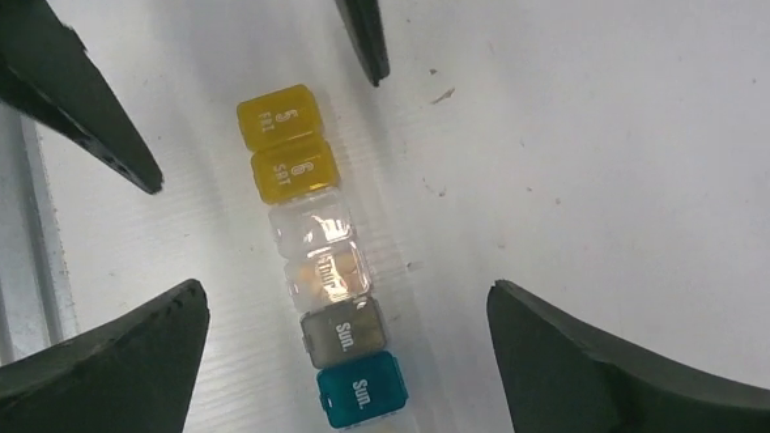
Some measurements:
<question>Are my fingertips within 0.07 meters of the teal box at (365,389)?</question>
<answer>no</answer>
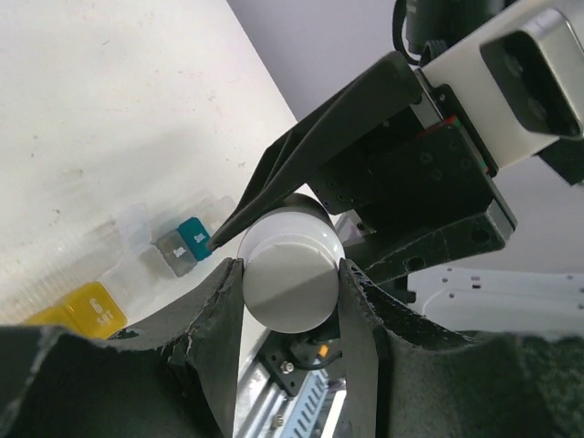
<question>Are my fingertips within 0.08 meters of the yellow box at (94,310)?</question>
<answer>no</answer>
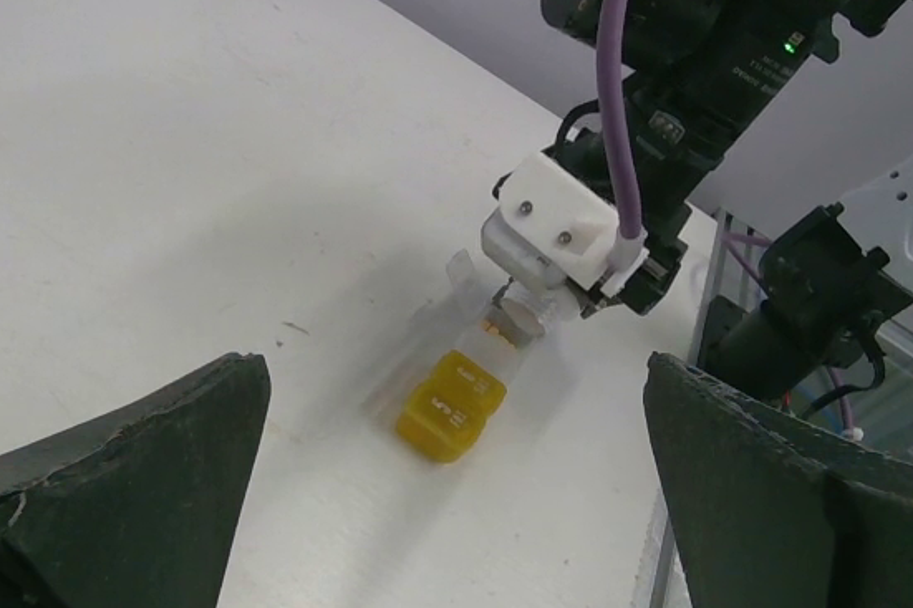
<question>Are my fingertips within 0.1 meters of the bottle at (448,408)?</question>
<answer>no</answer>
